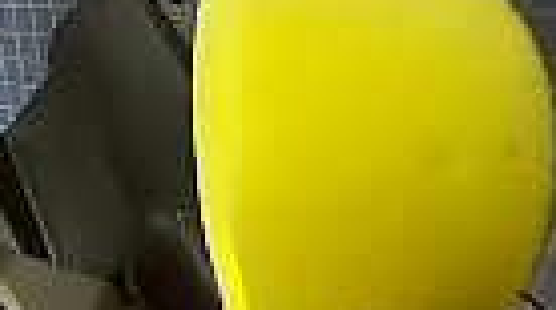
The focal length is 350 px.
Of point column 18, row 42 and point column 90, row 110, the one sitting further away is point column 18, row 42.
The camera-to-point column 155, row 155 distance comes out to 29.4 cm.
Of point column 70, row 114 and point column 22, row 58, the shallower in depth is point column 70, row 114.
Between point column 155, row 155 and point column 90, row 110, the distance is 8.3 cm.
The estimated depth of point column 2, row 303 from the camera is 23.3 cm.
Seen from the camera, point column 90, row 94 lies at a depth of 31.0 cm.
